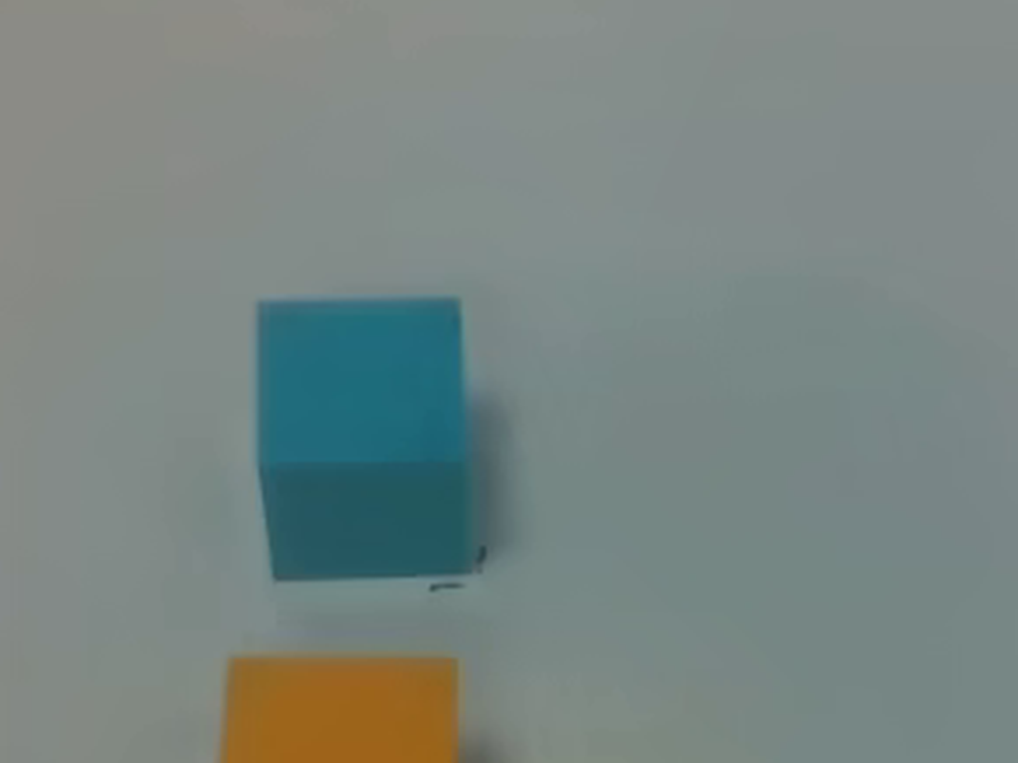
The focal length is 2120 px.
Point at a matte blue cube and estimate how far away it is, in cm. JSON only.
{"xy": [358, 383], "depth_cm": 41.4}
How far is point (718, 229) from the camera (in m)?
0.502
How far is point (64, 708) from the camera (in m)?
0.416
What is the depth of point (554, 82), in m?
0.527
